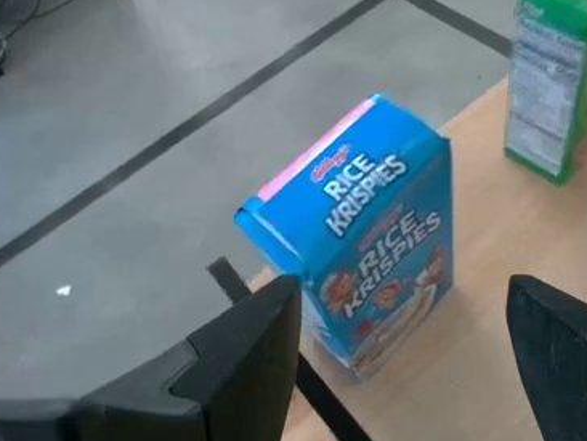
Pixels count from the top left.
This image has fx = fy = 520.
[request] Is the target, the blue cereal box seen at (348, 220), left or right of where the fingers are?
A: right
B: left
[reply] B
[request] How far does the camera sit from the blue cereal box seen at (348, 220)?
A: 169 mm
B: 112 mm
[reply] A
